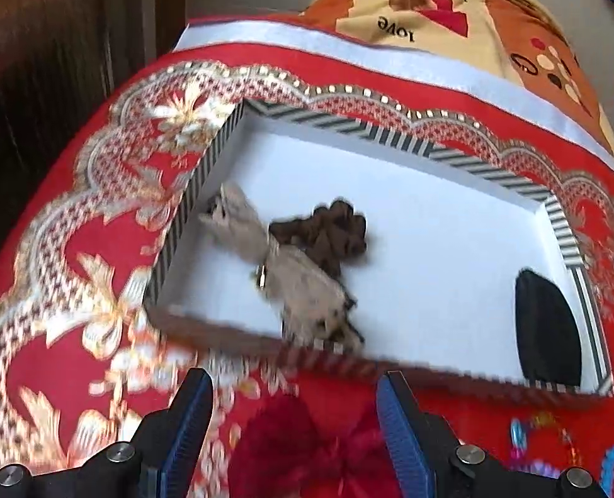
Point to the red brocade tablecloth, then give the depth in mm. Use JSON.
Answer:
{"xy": [58, 279], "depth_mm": 227}

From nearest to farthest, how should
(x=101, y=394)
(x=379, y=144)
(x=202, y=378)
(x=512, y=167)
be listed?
1. (x=202, y=378)
2. (x=101, y=394)
3. (x=379, y=144)
4. (x=512, y=167)

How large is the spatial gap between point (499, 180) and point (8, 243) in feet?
1.456

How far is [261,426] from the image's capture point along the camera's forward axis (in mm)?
177

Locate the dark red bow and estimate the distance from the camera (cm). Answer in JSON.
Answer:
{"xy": [329, 461], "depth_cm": 16.9}

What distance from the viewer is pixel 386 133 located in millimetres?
344

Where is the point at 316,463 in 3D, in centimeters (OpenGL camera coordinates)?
(0.5, -10.4, -16.9)

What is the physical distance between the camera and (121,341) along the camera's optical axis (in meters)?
0.210

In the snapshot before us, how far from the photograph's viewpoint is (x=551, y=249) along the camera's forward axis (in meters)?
0.331

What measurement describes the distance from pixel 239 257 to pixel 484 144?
30.0 cm

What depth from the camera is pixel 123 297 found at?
22.8 centimetres

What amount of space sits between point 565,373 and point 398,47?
39.3 cm

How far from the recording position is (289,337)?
0.192 m

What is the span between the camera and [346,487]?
0.550 feet

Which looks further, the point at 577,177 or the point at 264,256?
the point at 577,177

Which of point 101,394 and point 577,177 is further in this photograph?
point 577,177

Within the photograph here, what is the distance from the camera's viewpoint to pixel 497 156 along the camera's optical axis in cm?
39.0

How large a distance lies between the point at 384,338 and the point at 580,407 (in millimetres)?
169

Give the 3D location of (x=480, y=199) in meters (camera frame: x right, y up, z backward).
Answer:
(0.174, 0.053, -0.362)
